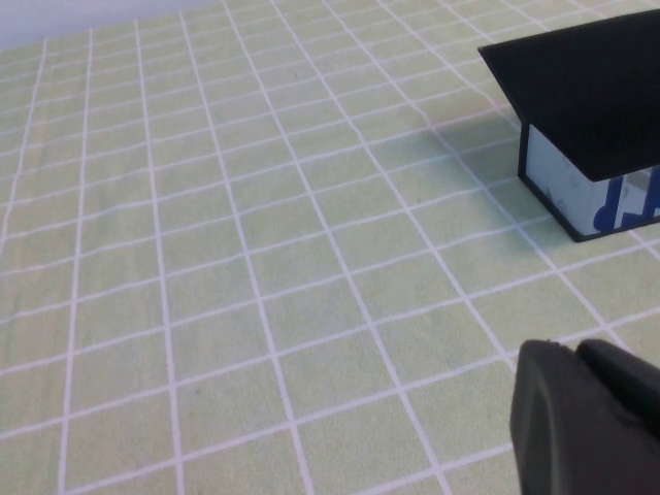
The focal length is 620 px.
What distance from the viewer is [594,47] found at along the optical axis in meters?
0.36

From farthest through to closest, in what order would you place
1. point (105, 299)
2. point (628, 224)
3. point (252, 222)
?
point (252, 222)
point (105, 299)
point (628, 224)

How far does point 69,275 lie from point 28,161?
0.539ft

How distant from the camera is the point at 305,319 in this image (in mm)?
309

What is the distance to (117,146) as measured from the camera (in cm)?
47.8

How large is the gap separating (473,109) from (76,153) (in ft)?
0.98

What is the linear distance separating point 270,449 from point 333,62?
0.38m

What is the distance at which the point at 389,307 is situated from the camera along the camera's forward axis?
307 millimetres

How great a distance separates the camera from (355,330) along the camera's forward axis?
29.9 centimetres

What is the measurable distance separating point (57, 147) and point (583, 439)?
492mm

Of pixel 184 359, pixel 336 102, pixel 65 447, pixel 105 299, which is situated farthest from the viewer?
pixel 336 102

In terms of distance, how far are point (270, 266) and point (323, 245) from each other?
3.2 cm

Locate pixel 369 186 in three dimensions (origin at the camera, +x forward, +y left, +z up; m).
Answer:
(0.389, -0.027, 0.044)

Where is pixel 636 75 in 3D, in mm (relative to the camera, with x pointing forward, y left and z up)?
(344, -170, 99)

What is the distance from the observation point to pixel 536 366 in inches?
3.84

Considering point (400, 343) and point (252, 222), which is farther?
point (252, 222)

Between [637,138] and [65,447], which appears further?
[637,138]

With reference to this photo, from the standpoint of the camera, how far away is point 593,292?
11.63 inches

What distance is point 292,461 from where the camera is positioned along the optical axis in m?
0.25

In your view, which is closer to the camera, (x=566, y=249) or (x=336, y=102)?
(x=566, y=249)

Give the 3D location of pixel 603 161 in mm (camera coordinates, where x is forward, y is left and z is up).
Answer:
(313, -138, 48)

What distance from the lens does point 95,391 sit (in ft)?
0.96

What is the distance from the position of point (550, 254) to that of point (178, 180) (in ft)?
0.81
